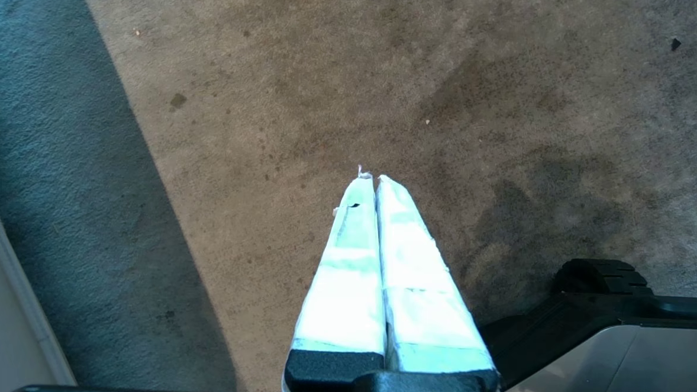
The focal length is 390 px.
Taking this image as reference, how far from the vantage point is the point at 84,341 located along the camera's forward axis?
60.2 centimetres

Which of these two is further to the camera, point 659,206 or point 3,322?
point 659,206

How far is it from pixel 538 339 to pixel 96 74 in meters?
0.673

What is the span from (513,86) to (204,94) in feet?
1.472

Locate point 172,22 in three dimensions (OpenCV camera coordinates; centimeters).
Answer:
(-25.5, -25.0, 55.2)

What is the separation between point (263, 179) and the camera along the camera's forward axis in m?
0.575

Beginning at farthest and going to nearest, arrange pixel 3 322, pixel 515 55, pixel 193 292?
pixel 193 292
pixel 515 55
pixel 3 322

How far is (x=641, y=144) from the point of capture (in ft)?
1.860

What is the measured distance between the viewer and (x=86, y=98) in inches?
22.18

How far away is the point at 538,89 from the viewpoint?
0.559 meters

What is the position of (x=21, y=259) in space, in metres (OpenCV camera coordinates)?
(-0.525, 0.101, 0.591)

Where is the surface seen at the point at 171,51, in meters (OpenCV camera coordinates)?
(-0.259, -0.210, 0.556)

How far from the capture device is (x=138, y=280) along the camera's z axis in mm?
592

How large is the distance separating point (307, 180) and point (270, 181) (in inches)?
2.22

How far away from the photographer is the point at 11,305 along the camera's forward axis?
0.408m

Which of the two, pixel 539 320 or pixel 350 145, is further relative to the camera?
pixel 350 145

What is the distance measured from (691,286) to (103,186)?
0.911 m

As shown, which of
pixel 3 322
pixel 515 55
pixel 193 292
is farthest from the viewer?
pixel 193 292

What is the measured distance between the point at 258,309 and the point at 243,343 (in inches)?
2.49

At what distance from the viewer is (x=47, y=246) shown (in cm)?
58.7

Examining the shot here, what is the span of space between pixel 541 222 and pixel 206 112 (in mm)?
526

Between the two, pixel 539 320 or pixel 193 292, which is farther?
pixel 193 292

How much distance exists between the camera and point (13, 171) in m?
0.575
